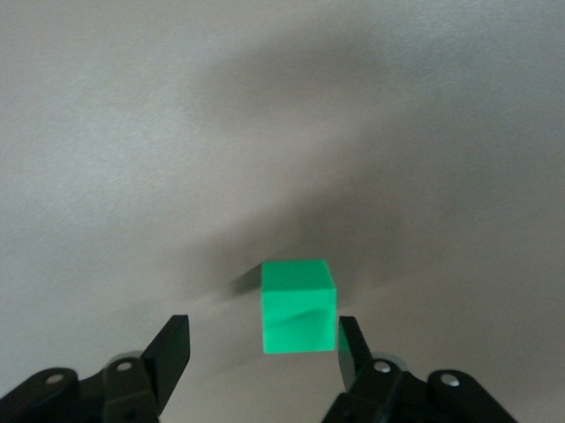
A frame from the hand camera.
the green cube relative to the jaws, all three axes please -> 1.7cm to the right, 2.7cm up, 0.8cm back.
